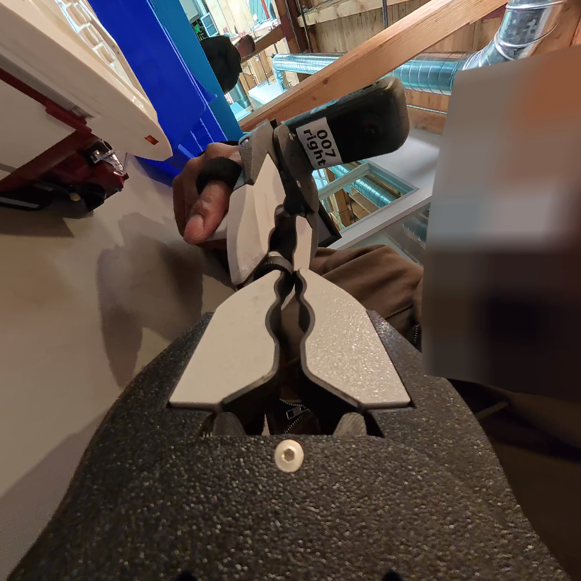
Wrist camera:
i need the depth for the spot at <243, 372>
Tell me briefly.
That's 7.1 cm.

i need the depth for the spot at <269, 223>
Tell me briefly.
That's 14.4 cm.

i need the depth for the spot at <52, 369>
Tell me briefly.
That's 10.0 cm.

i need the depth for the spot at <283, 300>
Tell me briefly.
That's 12.6 cm.

